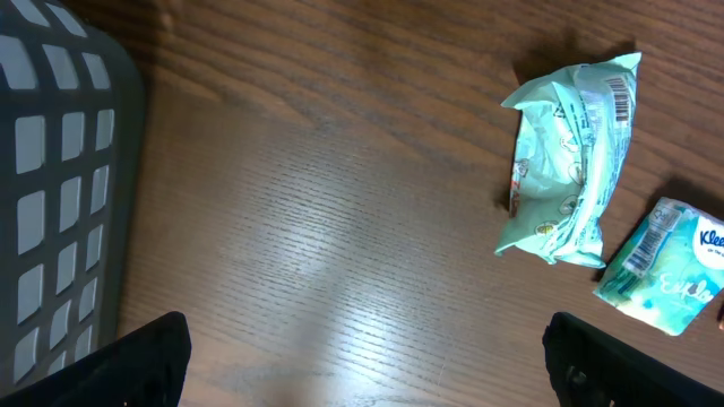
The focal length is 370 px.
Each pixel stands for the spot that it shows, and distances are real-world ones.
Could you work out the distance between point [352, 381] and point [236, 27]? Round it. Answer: 27 cm
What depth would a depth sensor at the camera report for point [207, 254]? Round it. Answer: 27 cm
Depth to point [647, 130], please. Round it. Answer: 22 cm
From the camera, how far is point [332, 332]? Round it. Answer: 28 cm
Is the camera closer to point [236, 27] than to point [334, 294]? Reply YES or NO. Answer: YES
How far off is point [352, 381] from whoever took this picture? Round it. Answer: 29 cm
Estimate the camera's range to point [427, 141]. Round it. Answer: 23 cm
